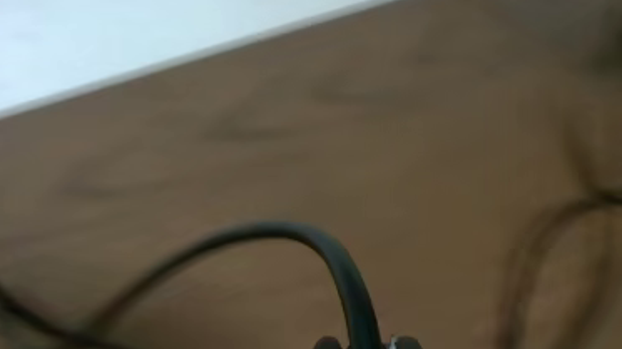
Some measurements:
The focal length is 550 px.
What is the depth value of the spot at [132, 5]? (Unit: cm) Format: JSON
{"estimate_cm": 43.1}
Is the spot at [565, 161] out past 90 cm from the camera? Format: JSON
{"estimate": false}
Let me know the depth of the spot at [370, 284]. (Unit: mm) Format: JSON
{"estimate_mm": 329}
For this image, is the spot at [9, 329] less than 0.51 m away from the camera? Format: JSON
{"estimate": true}
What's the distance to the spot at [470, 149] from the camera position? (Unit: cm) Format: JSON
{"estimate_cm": 41.8}
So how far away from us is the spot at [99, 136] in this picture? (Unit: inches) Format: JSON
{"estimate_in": 16.5}
